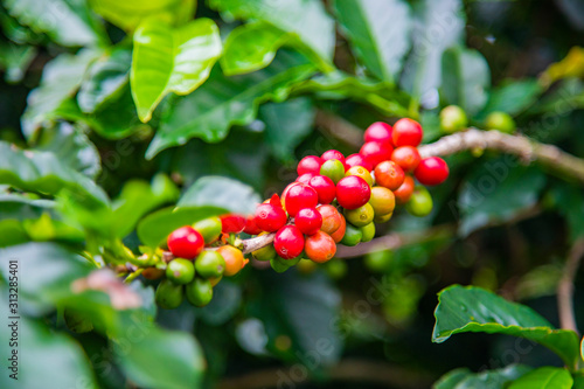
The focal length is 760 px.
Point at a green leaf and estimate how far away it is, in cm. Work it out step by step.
Pixel: (227, 102)
Edge pixels: (146, 152), (307, 62)
Apparent size = √((307 - 146)² + (152 - 62)²) = 184 px
True size ≈ 9.3 cm
Depth = focal length × true size / apparent size = 760 × 9.3 / 184 = 38.4 cm
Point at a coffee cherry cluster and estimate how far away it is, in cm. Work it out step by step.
Pixel: (348, 196)
Edge pixels: (252, 252), (435, 157)
Apparent size = √((435 - 252)² + (252 - 157)²) = 206 px
True size ≈ 8.4 cm
Depth = focal length × true size / apparent size = 760 × 8.4 / 206 = 31.0 cm
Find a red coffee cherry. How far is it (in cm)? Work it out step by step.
Pixel: (185, 242)
Edge pixels: (166, 241), (203, 244)
Apparent size = √((203 - 166)² + (244 - 241)²) = 37 px
True size ≈ 1.4 cm
Depth = focal length × true size / apparent size = 760 × 1.4 / 37 = 28.8 cm
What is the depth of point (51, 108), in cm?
38.2
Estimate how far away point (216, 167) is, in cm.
41.2
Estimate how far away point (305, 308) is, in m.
0.51
